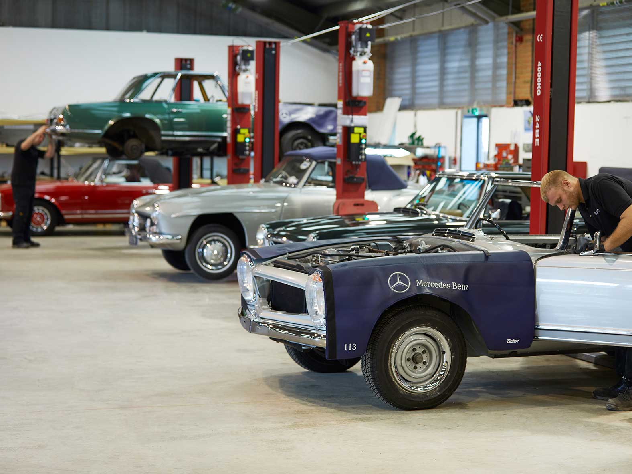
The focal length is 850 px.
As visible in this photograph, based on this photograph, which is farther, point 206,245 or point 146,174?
point 146,174

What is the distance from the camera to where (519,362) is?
6.79 m

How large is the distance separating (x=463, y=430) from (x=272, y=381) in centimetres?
164

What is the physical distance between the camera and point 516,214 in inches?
342

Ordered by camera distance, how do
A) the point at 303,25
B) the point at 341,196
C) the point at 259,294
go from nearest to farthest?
the point at 259,294, the point at 341,196, the point at 303,25

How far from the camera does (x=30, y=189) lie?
14182 millimetres

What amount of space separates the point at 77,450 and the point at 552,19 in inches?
218

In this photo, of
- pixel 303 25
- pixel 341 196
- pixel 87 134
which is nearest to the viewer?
pixel 341 196

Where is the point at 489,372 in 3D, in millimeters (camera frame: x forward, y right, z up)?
(6409, 1307, -1017)

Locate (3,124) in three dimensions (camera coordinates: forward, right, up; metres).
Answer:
(18.68, -6.80, 2.45)

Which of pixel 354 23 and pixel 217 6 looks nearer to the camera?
pixel 354 23

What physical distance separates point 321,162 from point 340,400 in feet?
20.0

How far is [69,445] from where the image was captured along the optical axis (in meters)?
4.60

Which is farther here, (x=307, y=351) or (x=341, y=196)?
(x=341, y=196)

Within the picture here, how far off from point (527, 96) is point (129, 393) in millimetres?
13365

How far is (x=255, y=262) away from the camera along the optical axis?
5937mm

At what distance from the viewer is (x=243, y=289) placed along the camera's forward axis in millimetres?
5990

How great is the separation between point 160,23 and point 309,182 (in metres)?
12.9

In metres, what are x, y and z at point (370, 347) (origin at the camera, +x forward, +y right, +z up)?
(5.09, 0.33, -0.66)

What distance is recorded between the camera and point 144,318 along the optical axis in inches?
335

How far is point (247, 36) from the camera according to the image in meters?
22.8

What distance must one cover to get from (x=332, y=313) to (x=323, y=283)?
18 centimetres

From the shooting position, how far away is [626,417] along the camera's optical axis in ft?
17.0
